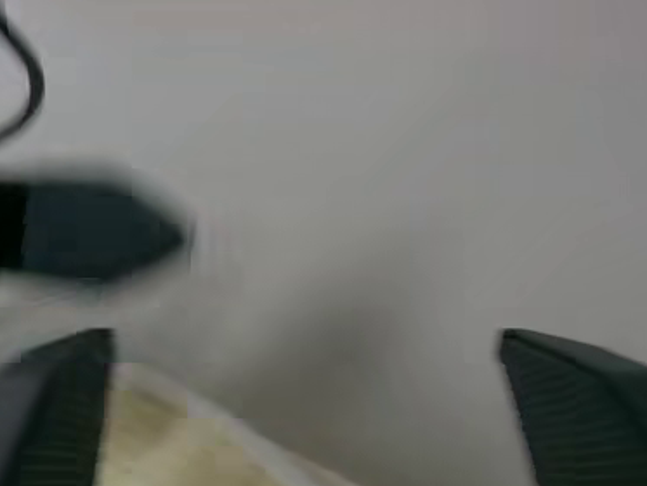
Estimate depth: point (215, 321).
292 millimeters, roughly.
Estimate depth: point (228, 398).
259 millimeters, roughly.
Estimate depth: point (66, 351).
83 millimeters, roughly.
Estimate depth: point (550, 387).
92 millimeters, roughly.
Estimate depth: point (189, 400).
257 millimeters, roughly.
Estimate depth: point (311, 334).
286 millimeters, roughly.
